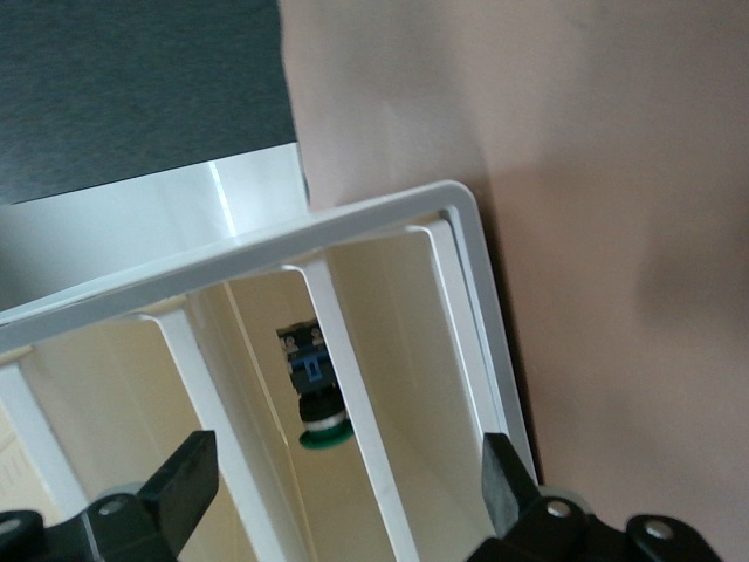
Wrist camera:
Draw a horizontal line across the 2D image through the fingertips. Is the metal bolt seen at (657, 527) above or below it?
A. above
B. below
B

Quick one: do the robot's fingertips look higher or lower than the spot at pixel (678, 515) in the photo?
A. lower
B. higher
B

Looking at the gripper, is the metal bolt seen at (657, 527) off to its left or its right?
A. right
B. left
A

